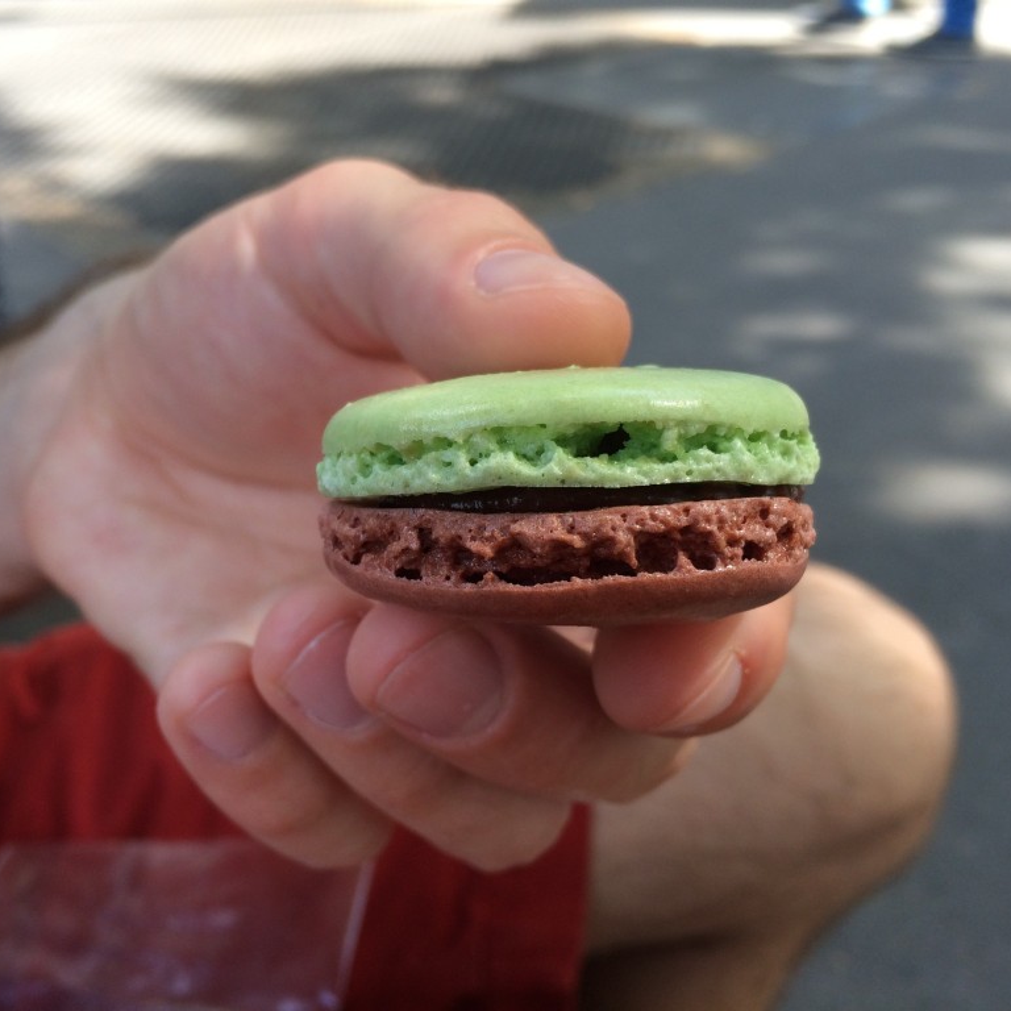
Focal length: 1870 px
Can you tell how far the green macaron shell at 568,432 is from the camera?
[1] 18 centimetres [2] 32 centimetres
[1] 18 centimetres
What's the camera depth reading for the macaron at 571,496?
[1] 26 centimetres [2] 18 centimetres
[2] 18 centimetres
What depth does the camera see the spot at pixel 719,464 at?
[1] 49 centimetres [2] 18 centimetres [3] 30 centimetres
[2] 18 centimetres
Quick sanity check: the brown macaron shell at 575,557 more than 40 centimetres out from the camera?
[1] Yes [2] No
[2] No
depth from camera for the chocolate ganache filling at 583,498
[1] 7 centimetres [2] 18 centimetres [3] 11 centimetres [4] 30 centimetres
[2] 18 centimetres
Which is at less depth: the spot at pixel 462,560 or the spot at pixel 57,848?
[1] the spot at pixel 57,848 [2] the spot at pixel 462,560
[2] the spot at pixel 462,560
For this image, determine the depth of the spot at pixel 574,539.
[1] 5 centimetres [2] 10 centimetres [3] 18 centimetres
[3] 18 centimetres
